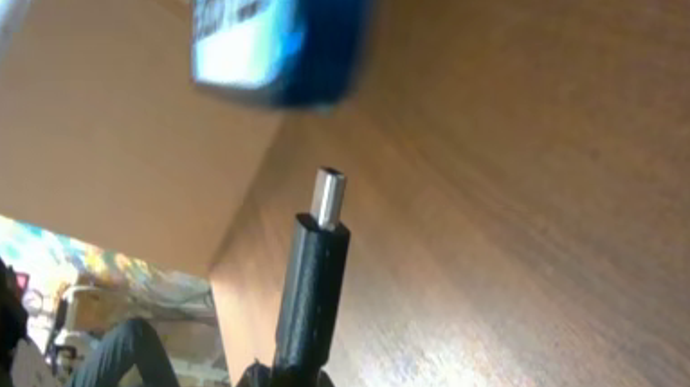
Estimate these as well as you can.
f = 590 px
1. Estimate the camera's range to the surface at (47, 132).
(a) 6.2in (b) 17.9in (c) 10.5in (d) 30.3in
(d)
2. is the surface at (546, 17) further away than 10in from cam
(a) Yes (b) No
(a)
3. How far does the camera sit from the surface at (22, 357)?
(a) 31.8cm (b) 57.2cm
(a)
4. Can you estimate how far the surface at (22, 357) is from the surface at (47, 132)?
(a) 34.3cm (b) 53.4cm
(b)
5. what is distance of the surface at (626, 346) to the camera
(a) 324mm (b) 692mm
(a)
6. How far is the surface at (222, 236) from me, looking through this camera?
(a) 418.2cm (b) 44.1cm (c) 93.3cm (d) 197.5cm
(c)
